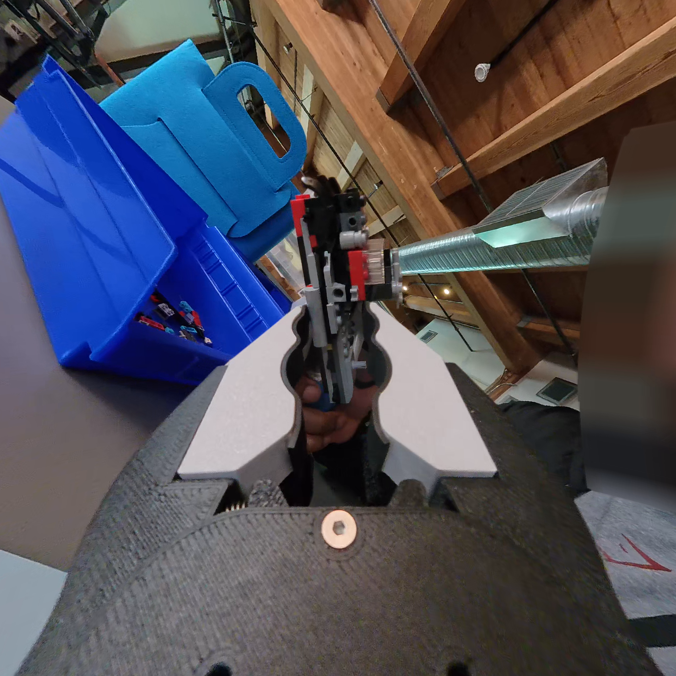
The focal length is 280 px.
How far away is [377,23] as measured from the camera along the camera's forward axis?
10.125 feet

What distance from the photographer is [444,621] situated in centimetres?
4.1

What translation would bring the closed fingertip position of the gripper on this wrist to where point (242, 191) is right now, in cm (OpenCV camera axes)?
(-16.9, -24.3, 35.0)

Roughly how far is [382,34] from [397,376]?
15.029 feet

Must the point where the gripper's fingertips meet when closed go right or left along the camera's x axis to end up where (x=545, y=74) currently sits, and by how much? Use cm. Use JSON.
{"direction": "right", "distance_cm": 158.5}

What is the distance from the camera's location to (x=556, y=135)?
2091 millimetres

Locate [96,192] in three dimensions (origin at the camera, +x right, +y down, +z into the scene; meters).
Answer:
(-0.162, -0.098, 0.191)

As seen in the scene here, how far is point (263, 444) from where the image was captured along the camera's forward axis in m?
0.069

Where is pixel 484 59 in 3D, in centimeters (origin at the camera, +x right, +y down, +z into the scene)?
(125.9, -239.0, 243.6)

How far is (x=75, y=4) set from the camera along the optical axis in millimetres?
2728

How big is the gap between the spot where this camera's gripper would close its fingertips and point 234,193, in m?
0.460

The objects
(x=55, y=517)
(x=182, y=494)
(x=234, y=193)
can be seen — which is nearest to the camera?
(x=182, y=494)

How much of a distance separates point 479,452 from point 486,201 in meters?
3.260

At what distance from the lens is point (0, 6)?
99.94 inches

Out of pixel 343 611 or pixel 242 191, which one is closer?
pixel 343 611

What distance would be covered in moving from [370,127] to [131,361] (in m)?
4.255

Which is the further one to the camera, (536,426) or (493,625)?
(536,426)

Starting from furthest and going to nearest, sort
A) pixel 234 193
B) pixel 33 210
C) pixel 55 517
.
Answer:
pixel 234 193 > pixel 33 210 > pixel 55 517

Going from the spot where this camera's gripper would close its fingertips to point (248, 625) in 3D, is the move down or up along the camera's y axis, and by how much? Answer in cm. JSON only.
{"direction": "down", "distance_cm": 5.7}

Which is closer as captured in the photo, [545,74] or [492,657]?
[492,657]

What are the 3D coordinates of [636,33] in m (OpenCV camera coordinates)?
(1.760, -1.796, 1.671)

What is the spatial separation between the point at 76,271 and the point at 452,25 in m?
3.711

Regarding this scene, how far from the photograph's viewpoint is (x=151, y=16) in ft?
12.452

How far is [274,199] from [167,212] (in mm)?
188

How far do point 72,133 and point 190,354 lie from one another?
0.627 ft

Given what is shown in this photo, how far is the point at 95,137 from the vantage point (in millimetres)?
203

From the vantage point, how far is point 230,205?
1.651 ft
